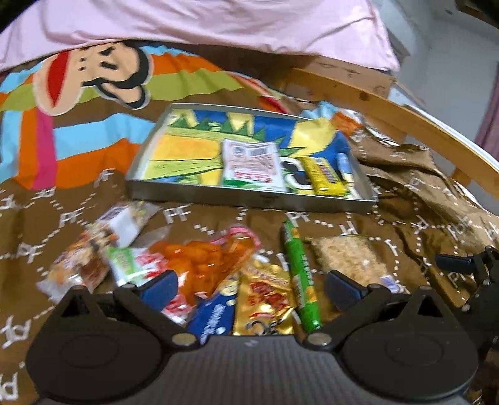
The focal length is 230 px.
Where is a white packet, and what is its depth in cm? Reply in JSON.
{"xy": [252, 164], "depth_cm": 36.0}
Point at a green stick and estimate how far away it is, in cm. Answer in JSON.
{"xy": [301, 280], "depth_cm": 21.3}
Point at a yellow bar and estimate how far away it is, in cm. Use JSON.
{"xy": [324, 174], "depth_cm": 36.1}
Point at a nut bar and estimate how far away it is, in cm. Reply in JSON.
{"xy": [84, 261], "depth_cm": 14.6}
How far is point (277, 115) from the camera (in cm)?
45.6
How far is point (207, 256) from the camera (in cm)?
19.0
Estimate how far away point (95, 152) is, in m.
0.302
